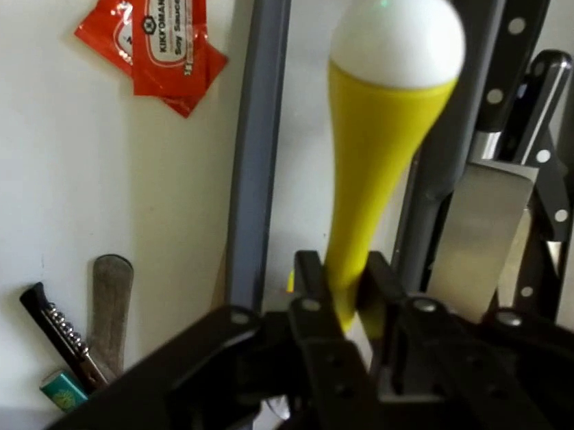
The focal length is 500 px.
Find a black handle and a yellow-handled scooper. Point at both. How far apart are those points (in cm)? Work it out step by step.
Black handle: at (498, 105), depth ≈ 26.1 cm
Yellow-handled scooper: at (407, 95), depth ≈ 11.6 cm
Difference in the image plane ≈ 10.1 cm
Depth difference = 26.1 - 11.6 = 14.5 cm
Total distance = √(difference in the image plane² + depth difference²) = √(10.1² + 14.5²) = 17.7 cm
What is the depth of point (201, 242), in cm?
34.8
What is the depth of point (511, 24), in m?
0.254
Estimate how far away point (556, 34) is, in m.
0.264
